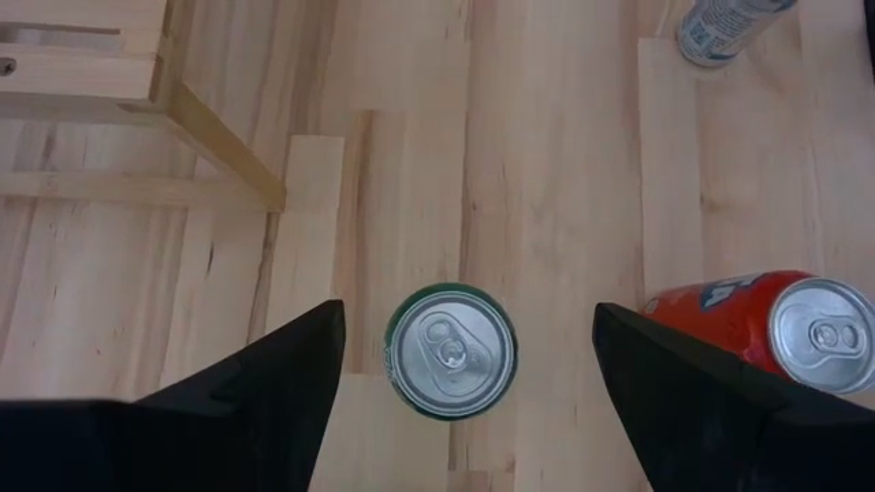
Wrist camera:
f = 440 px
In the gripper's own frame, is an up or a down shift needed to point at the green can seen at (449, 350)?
Down.
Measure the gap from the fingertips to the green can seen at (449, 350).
Roughly 9.0 centimetres.
